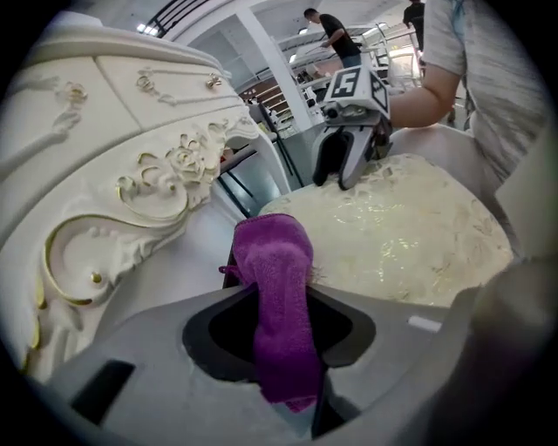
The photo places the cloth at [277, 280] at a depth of 9 centimetres.
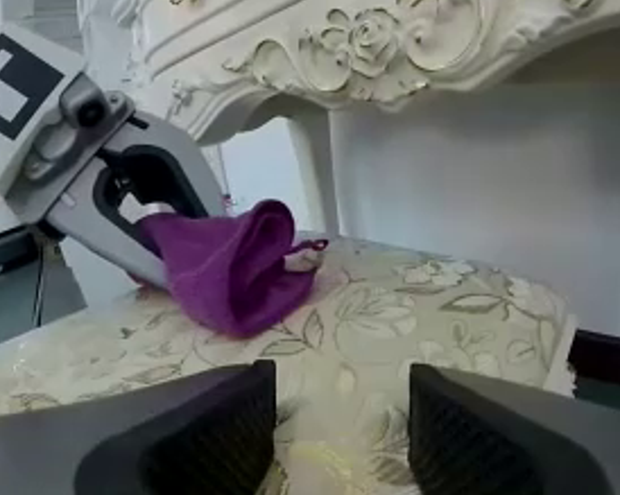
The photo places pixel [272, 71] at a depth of 25 centimetres.
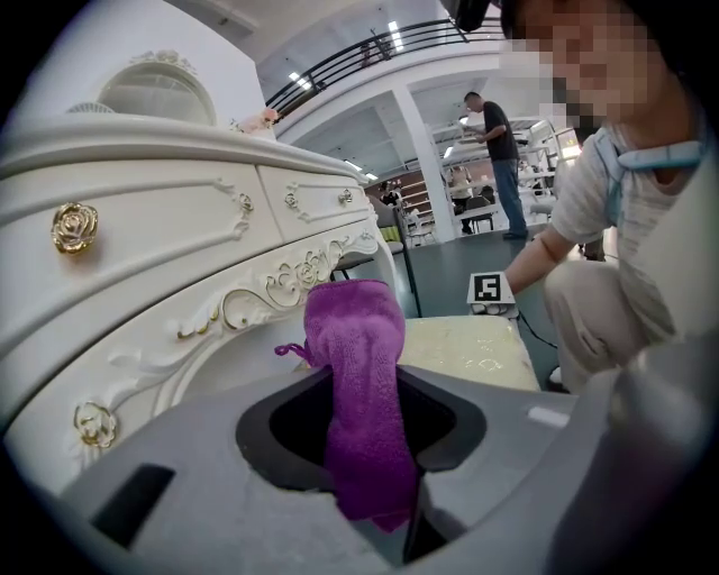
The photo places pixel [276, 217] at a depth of 21 centimetres.
